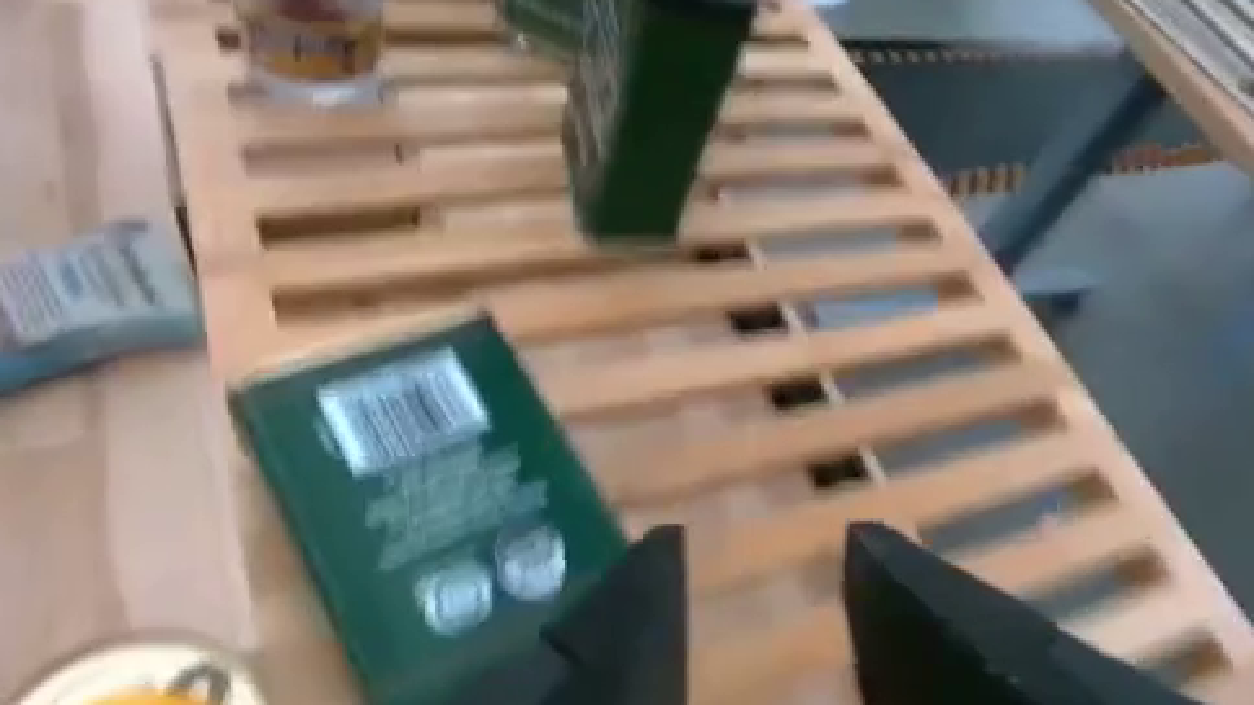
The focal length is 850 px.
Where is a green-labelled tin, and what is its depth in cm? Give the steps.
Pixel: (452, 524)
Endpoints: (307, 565), (567, 444)
Apparent size = sqrt((567 - 307)^2 + (565 - 444)^2) = 287 px
Physical size ≈ 5.6 cm
Depth = focal length * physical size / apparent size = 850 * 5.6 / 287 = 16.6 cm
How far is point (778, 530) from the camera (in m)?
0.22
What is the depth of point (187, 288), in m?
0.39
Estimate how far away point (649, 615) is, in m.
0.08
